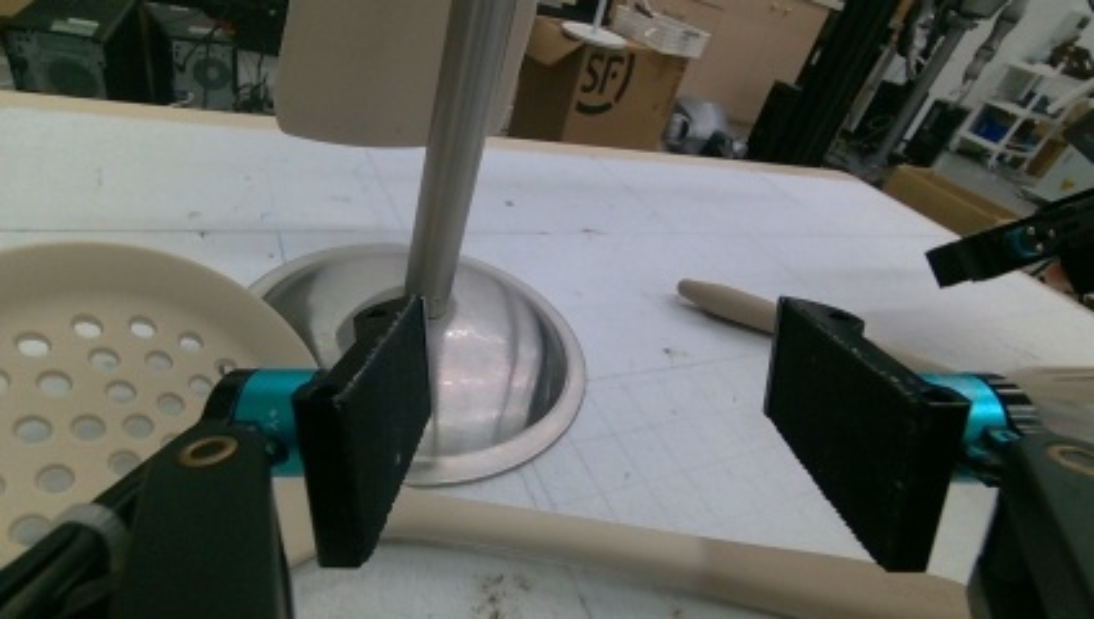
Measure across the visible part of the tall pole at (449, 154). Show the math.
Actual size ≈ 1.8 cm
Opposite edges: (426, 150), (479, 160)
Size in pixels = sqrt((479 - 426)^2 + (160 - 150)^2) = 54 px
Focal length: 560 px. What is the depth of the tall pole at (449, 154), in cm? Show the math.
Distance from the camera = focal length * actual size / size in pixels = 560 * 1.8 / 54 = 18.7 cm
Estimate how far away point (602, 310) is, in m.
0.30
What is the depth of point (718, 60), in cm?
304.7
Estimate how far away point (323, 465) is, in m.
0.07
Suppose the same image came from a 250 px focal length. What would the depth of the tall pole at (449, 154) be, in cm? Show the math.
Distance from the camera = focal length * actual size / size in pixels = 250 * 1.8 / 54 = 8.3 cm
